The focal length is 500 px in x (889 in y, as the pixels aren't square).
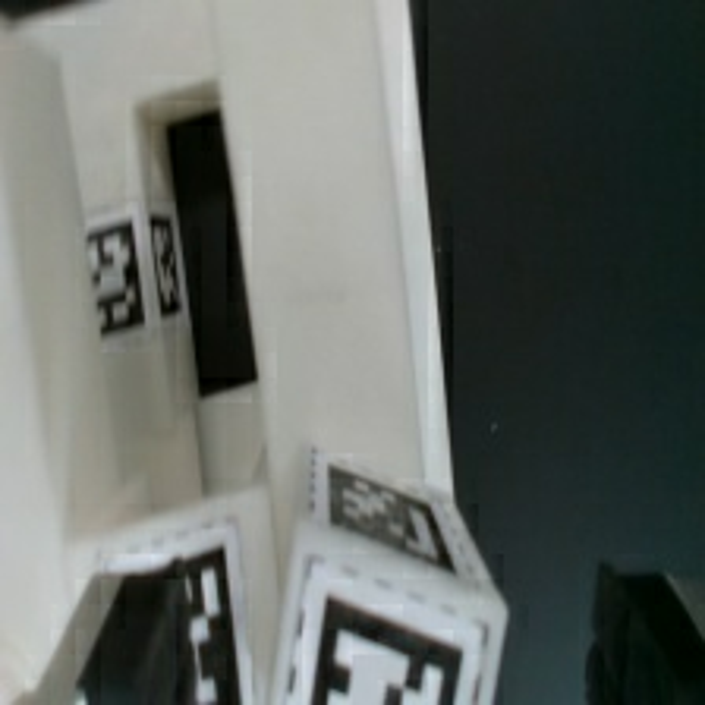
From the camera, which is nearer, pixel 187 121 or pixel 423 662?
pixel 423 662

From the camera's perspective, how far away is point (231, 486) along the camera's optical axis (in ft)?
0.639

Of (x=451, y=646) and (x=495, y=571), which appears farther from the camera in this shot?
(x=495, y=571)

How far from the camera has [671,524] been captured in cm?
20.9

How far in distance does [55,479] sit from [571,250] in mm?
181

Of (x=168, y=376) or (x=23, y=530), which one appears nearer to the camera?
(x=23, y=530)

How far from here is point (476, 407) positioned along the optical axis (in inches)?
7.94

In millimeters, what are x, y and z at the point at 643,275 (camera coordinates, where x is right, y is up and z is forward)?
(116, 16, 202)

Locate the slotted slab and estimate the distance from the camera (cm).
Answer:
(300, 253), 9.6 cm

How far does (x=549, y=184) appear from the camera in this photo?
0.649ft

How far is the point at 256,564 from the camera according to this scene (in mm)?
101

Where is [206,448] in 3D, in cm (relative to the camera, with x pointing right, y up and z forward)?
(-5.9, -2.2, 19.3)

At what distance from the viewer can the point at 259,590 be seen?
3.99 inches

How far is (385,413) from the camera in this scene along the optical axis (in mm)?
98

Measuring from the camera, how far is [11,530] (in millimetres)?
96

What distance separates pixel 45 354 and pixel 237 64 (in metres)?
0.050

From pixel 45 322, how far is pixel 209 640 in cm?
4.8
